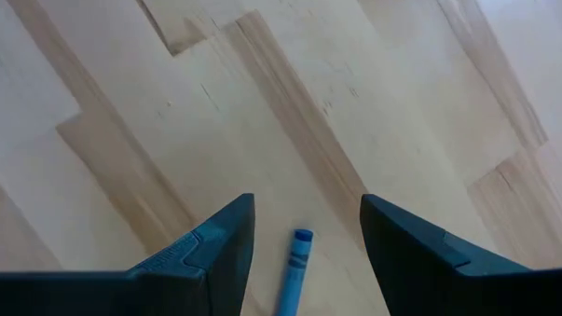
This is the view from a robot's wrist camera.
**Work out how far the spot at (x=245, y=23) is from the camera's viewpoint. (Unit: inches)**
5.4 inches

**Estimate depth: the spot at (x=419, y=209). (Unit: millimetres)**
150 millimetres

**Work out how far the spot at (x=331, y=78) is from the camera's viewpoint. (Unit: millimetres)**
143 millimetres

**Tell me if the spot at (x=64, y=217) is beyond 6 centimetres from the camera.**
Yes

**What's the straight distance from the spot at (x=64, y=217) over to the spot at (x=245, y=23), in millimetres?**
115 millimetres

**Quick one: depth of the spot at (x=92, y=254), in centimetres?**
13.2 centimetres

